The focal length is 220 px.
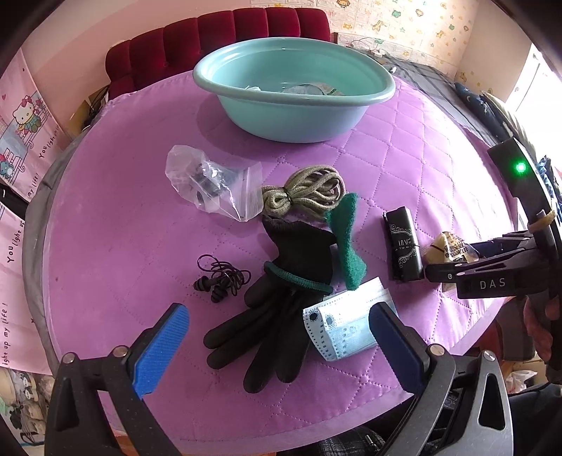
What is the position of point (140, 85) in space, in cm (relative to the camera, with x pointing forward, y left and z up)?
(72.0, 70.4, 81.4)

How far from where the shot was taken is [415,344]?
0.218ft

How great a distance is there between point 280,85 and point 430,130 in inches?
11.37

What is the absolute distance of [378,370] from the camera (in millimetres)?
160

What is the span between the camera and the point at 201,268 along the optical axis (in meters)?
0.20

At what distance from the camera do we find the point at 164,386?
0.494ft

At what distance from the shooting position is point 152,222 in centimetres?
21.4

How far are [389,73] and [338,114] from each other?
0.14m

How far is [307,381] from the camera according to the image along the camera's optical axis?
15.9 cm

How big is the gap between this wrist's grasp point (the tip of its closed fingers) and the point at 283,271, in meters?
0.03

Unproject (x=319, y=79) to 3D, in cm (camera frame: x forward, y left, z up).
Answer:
(30.5, -7.6, 29.8)

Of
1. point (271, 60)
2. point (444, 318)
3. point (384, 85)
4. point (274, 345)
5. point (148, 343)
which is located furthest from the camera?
point (271, 60)

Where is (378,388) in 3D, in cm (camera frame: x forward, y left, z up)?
(15.2, -9.5, -13.7)

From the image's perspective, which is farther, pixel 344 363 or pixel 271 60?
pixel 271 60

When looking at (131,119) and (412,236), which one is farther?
(131,119)

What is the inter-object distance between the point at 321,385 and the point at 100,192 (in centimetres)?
36.2

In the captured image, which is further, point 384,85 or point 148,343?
point 384,85

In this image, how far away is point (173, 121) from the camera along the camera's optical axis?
0.28 meters

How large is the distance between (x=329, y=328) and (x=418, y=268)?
116 millimetres

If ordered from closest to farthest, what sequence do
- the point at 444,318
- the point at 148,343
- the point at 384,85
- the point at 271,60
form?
1. the point at 148,343
2. the point at 444,318
3. the point at 384,85
4. the point at 271,60

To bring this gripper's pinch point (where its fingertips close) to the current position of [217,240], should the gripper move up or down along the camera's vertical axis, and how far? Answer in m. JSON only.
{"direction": "up", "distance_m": 0.037}

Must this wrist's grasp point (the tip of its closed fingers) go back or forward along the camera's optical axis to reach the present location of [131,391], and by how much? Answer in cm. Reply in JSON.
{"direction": "back", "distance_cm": 8.6}

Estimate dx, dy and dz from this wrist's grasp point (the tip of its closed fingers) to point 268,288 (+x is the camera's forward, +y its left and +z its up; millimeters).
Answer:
(31, 6, 0)

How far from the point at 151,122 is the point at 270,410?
439mm

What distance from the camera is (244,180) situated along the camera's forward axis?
0.22 metres

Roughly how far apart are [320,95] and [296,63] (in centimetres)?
23.8

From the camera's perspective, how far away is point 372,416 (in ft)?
0.46
